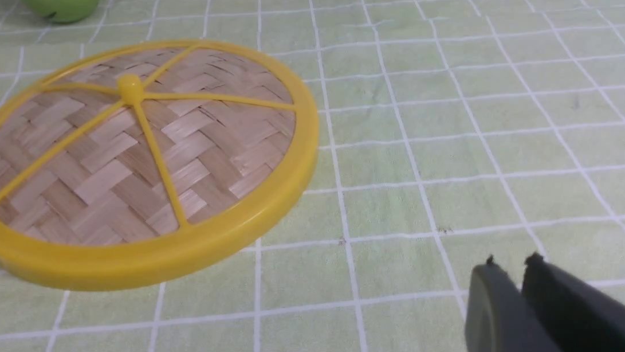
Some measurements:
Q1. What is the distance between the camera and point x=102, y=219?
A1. about 26.7 centimeters

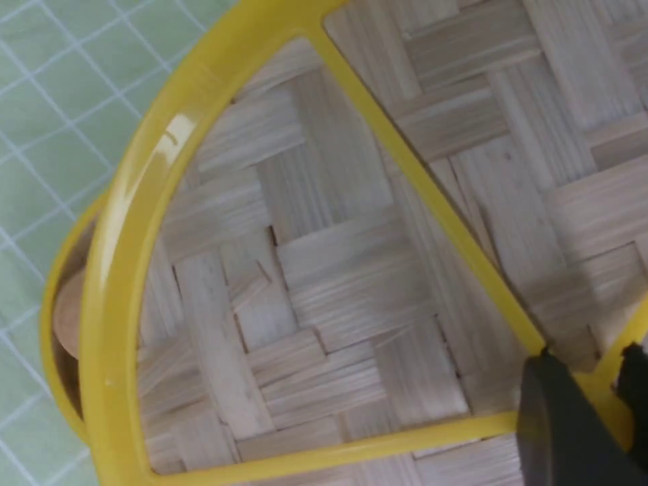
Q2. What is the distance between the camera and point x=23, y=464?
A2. about 34.7 centimeters

